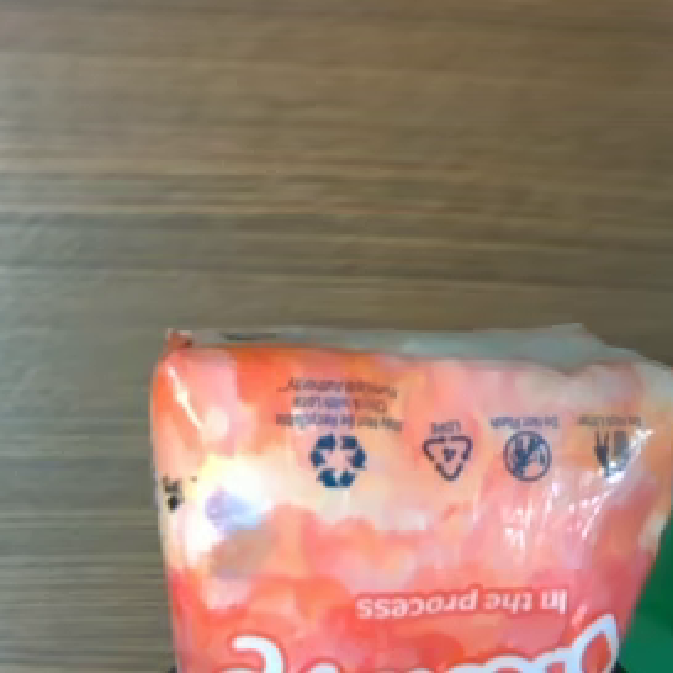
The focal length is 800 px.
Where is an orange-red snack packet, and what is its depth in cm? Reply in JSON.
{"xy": [420, 474], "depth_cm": 6.5}
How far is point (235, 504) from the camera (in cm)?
6.5
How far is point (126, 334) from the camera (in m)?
0.216
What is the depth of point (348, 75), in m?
0.216
